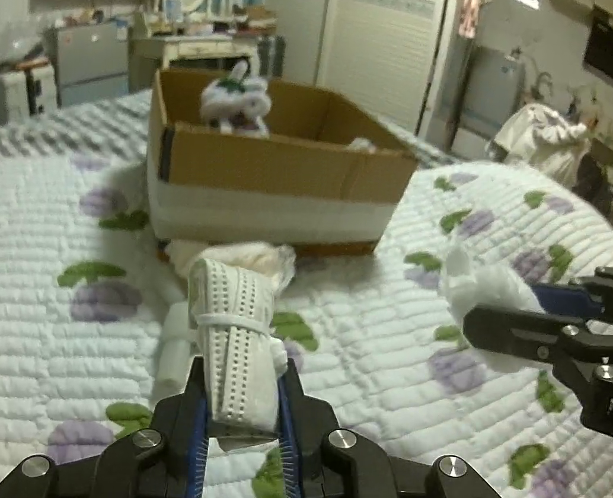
which one is more distant pixel (283, 196) or pixel (258, 423)
Pixel (283, 196).
Is the cardboard box at (275, 163) nearer the camera than pixel (293, 460), or is it the reverse?
Pixel (293, 460).
Can you tell me whether pixel (66, 173) or pixel (256, 431) is closer to the camera?
Pixel (256, 431).
Tell me the distance from the camera to pixel (215, 337). Report lengths in cm.
9.7cm.
